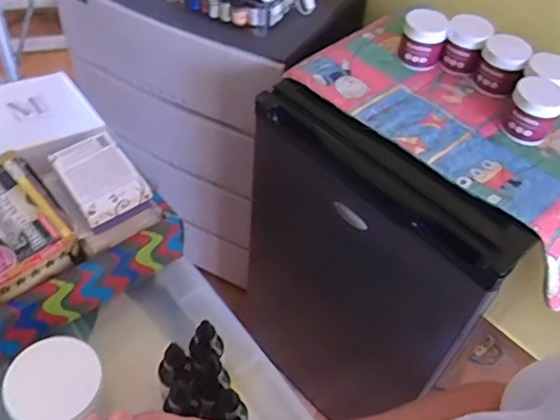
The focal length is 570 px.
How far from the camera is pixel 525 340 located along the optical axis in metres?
1.522

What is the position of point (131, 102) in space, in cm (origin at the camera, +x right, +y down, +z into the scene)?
(-33.8, -24.5, 128.6)

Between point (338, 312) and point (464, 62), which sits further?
point (338, 312)

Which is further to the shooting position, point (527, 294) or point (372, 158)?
point (527, 294)

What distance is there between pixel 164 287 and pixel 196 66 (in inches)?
20.68

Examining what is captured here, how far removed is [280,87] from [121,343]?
48.5 cm

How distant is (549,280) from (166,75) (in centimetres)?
79.5

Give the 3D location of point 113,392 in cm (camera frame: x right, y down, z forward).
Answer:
(-19.0, 20.7, 65.5)

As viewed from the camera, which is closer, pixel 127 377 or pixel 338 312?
pixel 127 377

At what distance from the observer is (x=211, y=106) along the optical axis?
1.144 meters

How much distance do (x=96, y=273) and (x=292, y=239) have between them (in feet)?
2.562

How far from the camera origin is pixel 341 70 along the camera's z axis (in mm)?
949

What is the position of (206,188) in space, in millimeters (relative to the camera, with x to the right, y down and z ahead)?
(-180, -54, 1384)

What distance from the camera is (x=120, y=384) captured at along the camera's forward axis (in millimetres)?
665

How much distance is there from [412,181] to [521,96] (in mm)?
205

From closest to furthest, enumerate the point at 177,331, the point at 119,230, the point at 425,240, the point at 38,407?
1. the point at 38,407
2. the point at 119,230
3. the point at 177,331
4. the point at 425,240

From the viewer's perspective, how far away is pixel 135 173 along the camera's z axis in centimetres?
64.2

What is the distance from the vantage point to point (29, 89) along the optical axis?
728mm

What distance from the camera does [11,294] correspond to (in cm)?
58.8

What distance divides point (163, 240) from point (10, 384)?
0.222 metres

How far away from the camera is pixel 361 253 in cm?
132.1

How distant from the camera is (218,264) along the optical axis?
5.183 ft

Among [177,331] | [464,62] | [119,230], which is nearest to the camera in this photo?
[119,230]
